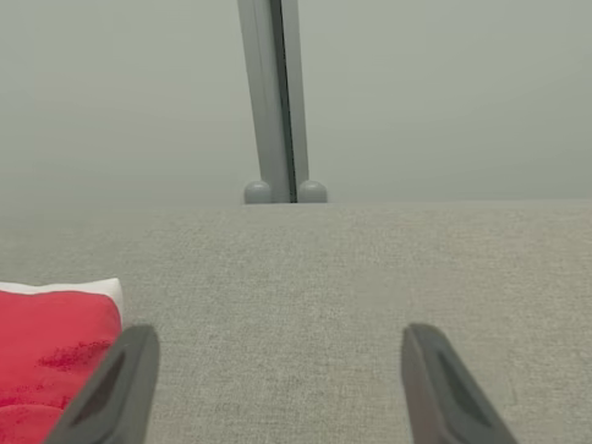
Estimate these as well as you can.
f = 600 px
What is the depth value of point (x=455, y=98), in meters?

I'd say 0.737 meters.

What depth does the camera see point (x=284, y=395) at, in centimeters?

About 27.9 centimeters.

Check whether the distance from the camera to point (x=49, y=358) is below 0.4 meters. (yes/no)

Yes

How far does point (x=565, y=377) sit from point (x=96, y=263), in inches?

Around 11.6 inches.

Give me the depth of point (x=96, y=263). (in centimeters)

I'd estimate 40.7 centimeters.

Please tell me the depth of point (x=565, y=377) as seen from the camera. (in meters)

0.282 meters, roughly.

